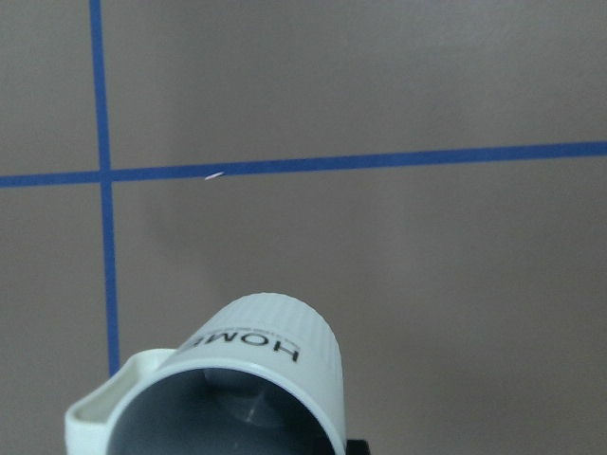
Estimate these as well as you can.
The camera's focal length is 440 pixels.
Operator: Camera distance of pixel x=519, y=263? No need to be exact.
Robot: 0.31 m.
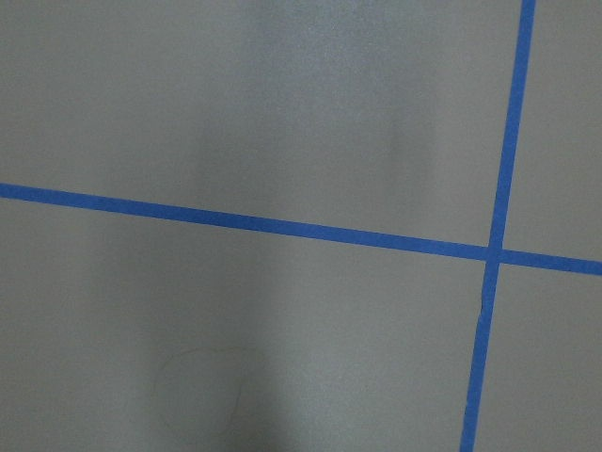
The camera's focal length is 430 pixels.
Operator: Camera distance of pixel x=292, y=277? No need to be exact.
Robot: 0.31 m.
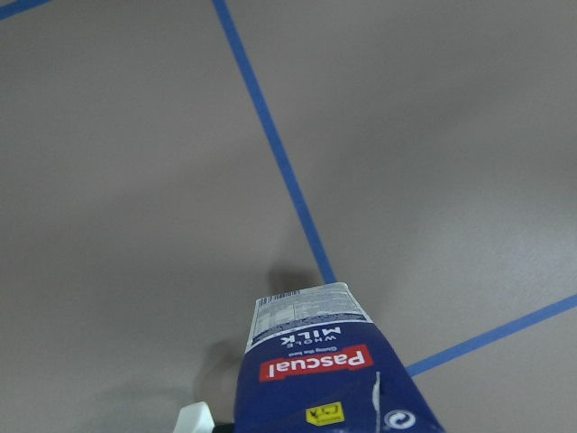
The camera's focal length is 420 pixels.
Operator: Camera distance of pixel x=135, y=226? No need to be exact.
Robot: 0.34 m.
